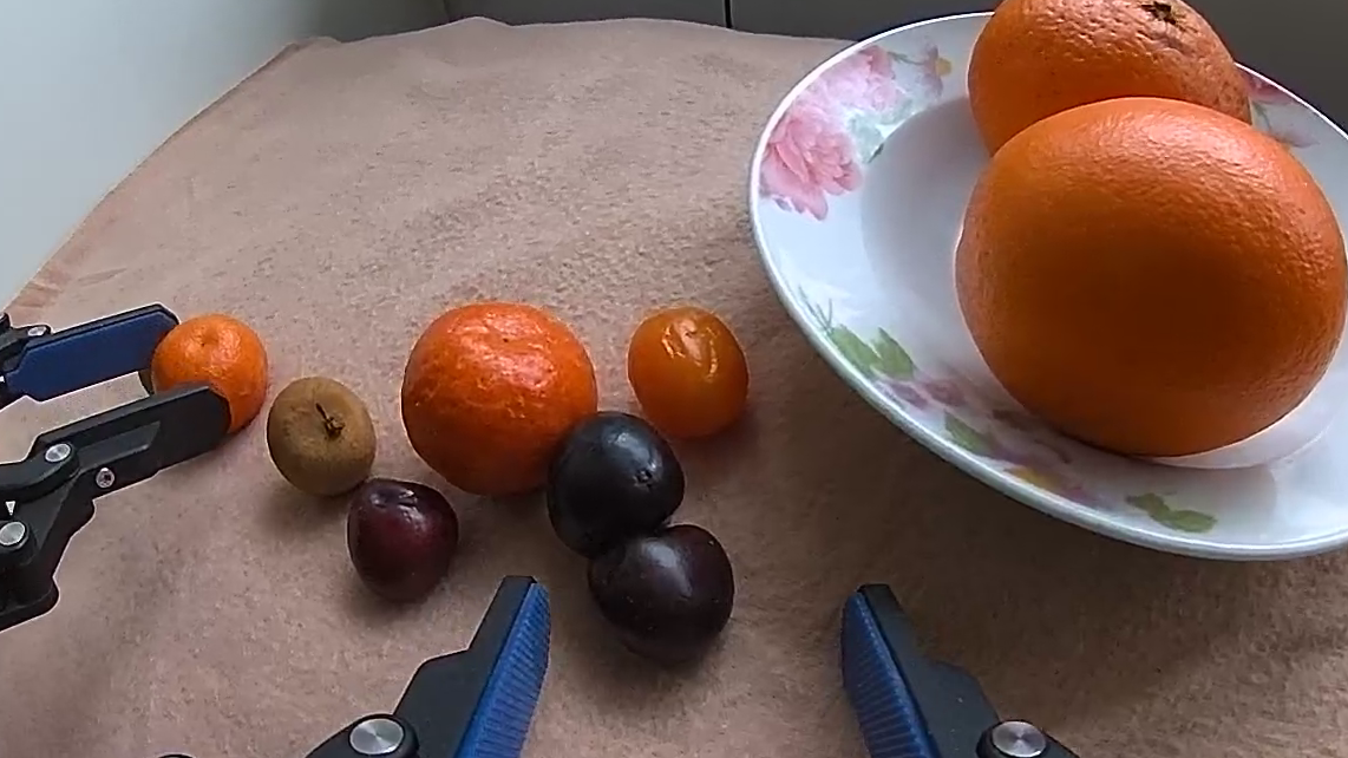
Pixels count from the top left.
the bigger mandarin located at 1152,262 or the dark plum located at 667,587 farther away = The dark plum.
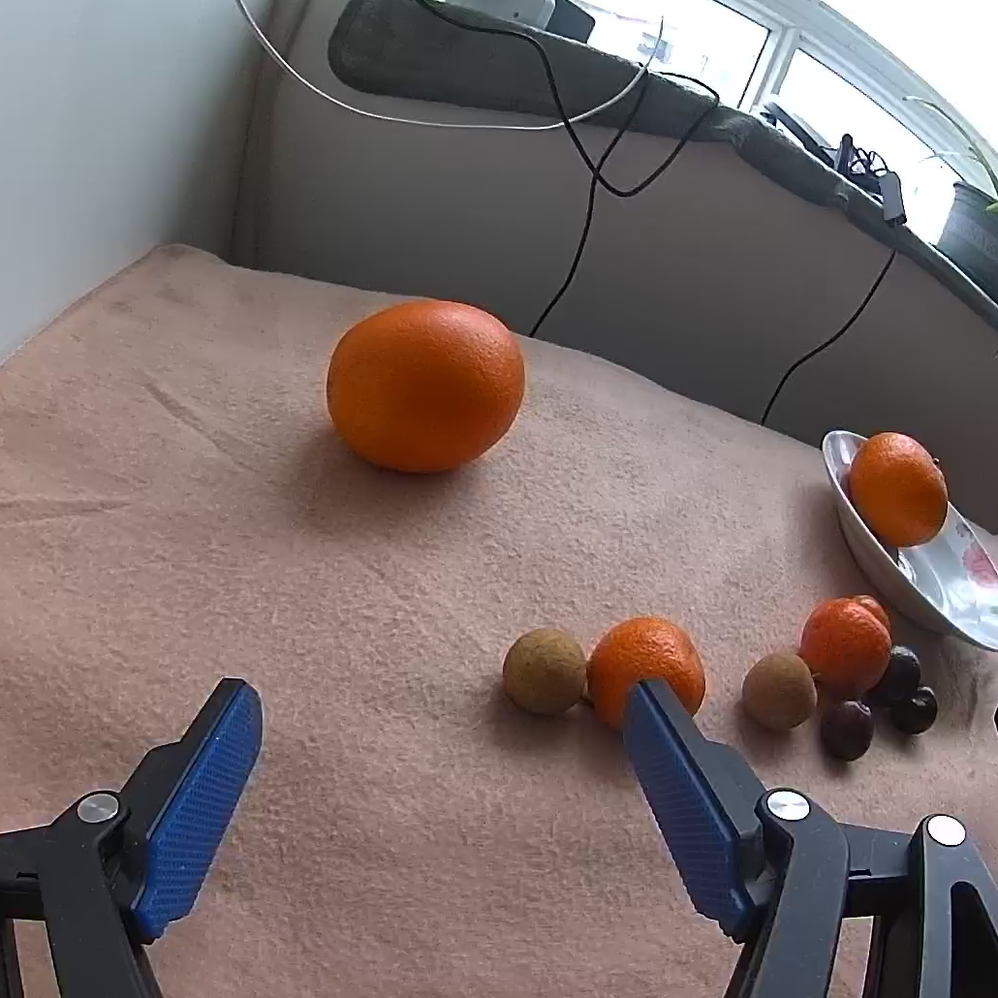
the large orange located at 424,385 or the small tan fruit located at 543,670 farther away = The large orange.
